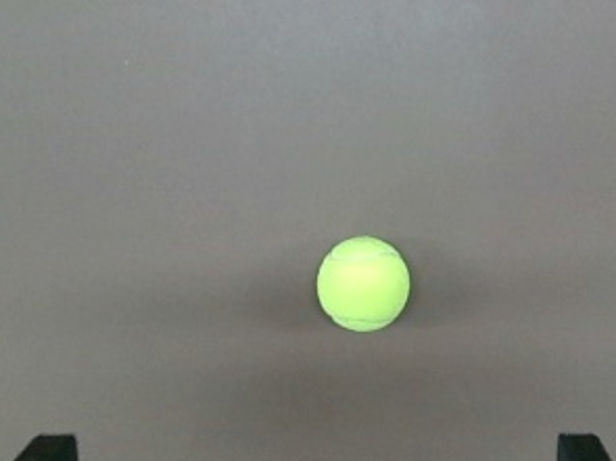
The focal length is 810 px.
### Along the viewing direction, how far away is the spot at (63, 364)? Answer in a sentence.
It's about 55.8 cm away.

### What depth does the camera see the spot at (59, 336) at? Tell me briefly.
Somewhere near 55.4 cm.

### What's the range from the camera to the spot at (418, 455)? Answer in a sentence.
The depth is 55.6 cm.

### The spot at (28, 253) closer than 39 cm to the lens? True or false?
False.

### How far into the scene is the spot at (53, 253), counting from the camera? Tell me briefly.
Close to 54.2 cm.

### What's the range from the camera to the spot at (600, 338)? Tell me briefly.
52.8 cm or so.

